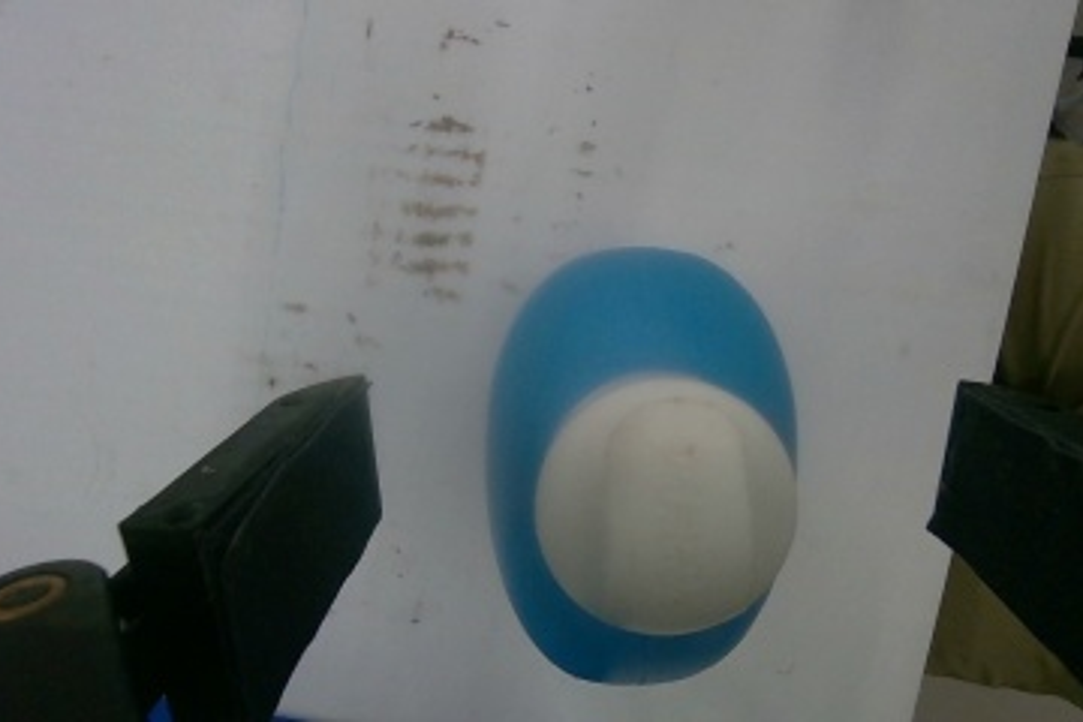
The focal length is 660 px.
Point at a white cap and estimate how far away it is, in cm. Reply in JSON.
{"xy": [666, 488], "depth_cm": 7.0}
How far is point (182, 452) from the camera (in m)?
0.27
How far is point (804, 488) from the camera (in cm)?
27.4
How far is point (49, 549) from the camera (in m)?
0.27
